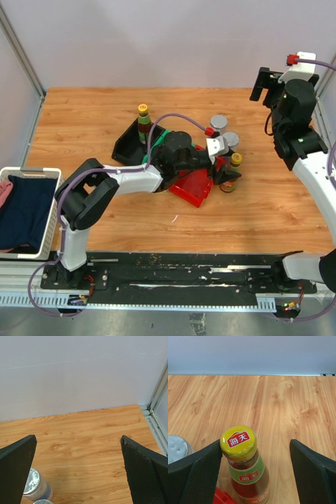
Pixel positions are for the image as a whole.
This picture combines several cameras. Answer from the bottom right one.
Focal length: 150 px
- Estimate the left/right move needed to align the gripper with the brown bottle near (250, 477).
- Just about 0.6 cm left.
